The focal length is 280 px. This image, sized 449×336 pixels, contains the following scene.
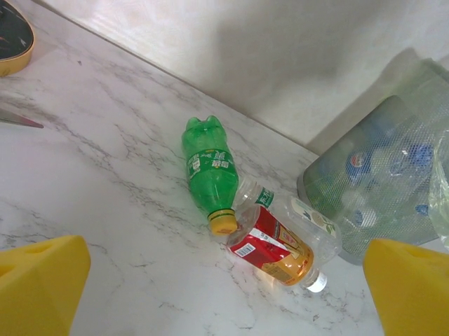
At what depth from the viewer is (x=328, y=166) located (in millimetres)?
483

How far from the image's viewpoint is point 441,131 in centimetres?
34.2

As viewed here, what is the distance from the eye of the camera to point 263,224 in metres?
0.307

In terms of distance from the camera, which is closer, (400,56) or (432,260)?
(432,260)

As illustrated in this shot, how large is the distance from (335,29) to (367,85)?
0.540 feet

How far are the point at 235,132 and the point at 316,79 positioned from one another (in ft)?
0.665

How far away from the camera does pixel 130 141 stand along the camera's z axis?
0.340 m

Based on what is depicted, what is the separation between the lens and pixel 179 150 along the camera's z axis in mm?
387

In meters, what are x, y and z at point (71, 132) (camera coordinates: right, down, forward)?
(-0.165, -0.037, 0.295)

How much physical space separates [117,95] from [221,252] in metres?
0.251

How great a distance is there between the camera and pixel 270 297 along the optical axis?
32.4 cm

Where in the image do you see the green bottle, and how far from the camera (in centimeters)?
[209, 172], 31.7 centimeters

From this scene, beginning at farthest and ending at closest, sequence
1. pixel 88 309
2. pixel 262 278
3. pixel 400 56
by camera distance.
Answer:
1. pixel 400 56
2. pixel 262 278
3. pixel 88 309

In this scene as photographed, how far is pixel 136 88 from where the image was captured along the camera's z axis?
41.4 cm

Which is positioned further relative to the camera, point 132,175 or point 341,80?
point 341,80

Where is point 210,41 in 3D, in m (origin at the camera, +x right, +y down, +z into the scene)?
(-0.022, -0.216, 0.469)

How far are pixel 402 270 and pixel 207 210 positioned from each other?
255 mm

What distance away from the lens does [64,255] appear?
0.272 feet
